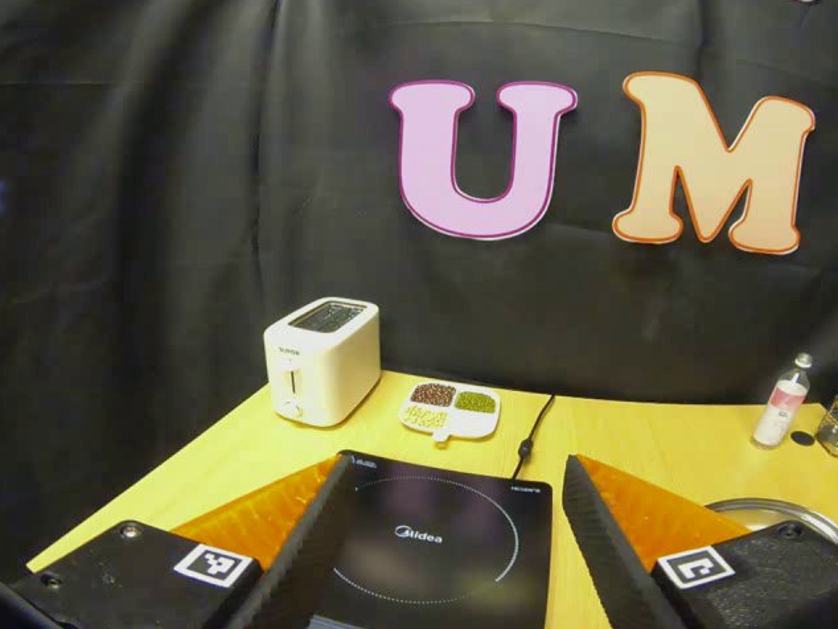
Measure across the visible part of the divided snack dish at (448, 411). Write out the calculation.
True span: about 15.2 cm
Opposite edges: (404, 405), (499, 421)
Span in the image = sqrt((499 - 404)^2 + (421 - 405)^2) = 96 px
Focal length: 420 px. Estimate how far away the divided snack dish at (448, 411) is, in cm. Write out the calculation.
Distance from the camera = focal length * true span / span in the image = 420 * 15.2 / 96 = 66.5 cm
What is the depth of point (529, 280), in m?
0.669
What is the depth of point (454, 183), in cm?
65.0
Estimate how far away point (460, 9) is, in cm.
57.5
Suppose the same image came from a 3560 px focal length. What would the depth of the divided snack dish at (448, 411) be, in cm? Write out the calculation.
Distance from the camera = focal length * true span / span in the image = 3560 * 15.2 / 96 = 563.7 cm
